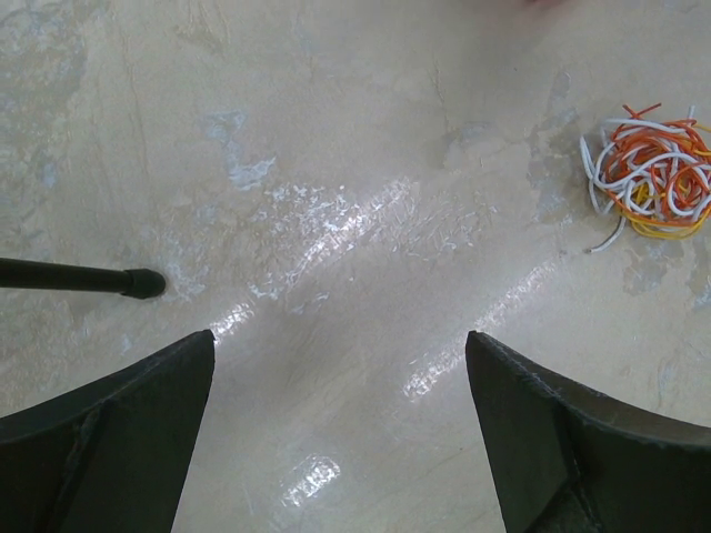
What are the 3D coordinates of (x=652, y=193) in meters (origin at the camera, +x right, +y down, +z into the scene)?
(0.191, -0.050, 0.282)

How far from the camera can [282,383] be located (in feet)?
0.92

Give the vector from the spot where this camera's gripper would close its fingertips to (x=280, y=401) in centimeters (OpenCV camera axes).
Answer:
(-4.5, 6.0, 13.1)

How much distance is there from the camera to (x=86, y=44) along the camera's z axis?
282 mm

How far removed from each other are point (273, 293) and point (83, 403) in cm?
20.0

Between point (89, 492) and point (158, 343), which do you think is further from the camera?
point (158, 343)

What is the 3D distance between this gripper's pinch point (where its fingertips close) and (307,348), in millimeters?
141

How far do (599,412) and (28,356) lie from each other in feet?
1.02

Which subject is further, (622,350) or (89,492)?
(622,350)

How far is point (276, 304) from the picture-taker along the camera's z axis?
283 mm

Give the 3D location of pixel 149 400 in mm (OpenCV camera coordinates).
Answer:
(-50, 30, 100)

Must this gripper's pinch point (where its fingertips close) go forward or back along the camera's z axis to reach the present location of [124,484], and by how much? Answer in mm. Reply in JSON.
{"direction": "back", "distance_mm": 58}

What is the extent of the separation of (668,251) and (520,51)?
0.18 meters

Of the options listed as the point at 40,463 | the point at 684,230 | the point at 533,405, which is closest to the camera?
the point at 40,463

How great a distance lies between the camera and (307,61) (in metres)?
0.30

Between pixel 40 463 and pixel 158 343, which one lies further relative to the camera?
pixel 158 343

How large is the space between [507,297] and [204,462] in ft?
0.74

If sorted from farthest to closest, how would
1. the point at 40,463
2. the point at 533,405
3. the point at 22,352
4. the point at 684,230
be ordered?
the point at 684,230 > the point at 22,352 > the point at 533,405 > the point at 40,463

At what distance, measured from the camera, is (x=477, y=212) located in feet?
1.00

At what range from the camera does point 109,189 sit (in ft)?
0.91

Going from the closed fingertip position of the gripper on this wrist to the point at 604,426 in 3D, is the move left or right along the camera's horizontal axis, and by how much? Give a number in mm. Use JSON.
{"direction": "right", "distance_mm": 48}

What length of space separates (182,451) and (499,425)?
0.09 meters

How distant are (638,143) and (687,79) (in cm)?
10.4

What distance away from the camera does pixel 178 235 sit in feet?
0.92

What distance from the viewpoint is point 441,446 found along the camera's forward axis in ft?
0.95

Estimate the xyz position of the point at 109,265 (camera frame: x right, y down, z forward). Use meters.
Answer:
(-0.161, -0.003, 0.273)

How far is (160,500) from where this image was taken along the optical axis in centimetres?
10.6
